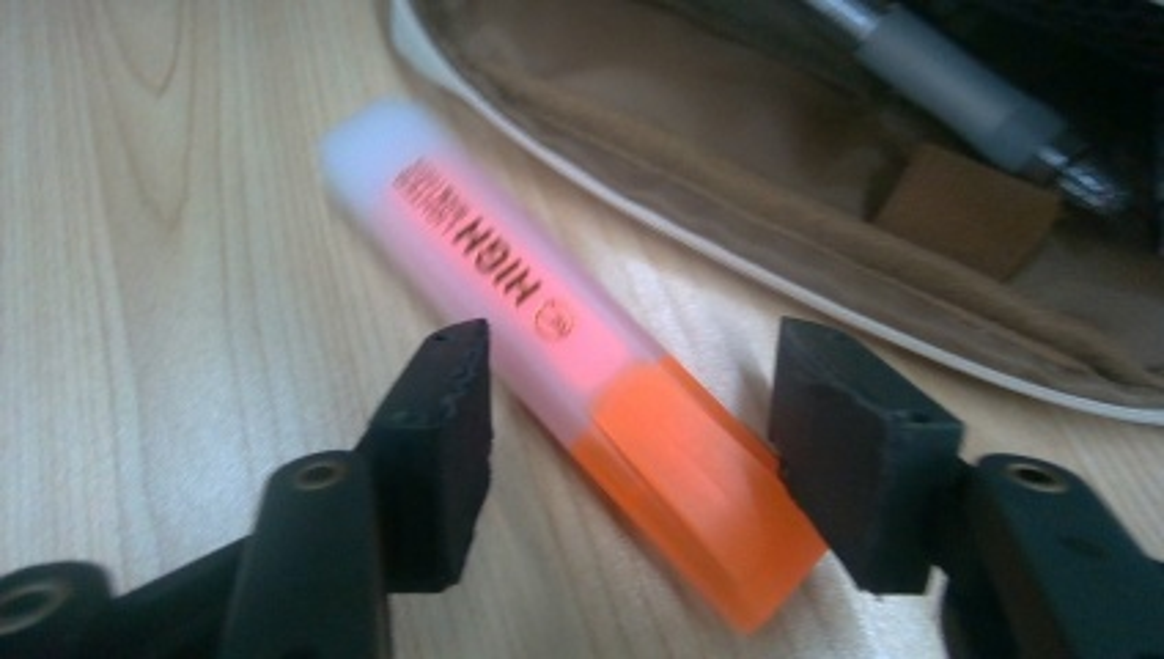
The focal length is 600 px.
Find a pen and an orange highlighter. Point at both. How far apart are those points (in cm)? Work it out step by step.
Pen: at (1011, 130), depth ≈ 10.7 cm
Orange highlighter: at (682, 465), depth ≈ 9.4 cm
Offset in the image plane ≈ 8.5 cm
Depth offset = 10.7 − 9.4 = 1.3 cm
Distance = √(offset in the image plane² + depth offset²) = √(8.5² + 1.3²) = 8.6 cm
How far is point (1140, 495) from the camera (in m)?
0.104
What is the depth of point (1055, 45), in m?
0.123
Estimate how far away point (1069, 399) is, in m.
0.101
